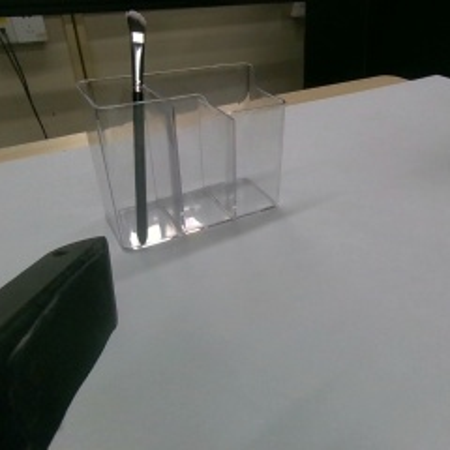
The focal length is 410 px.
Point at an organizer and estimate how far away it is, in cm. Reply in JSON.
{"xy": [209, 134], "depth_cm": 26.4}
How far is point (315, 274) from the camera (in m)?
0.267
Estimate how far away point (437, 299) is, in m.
0.251
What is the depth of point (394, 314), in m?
0.240
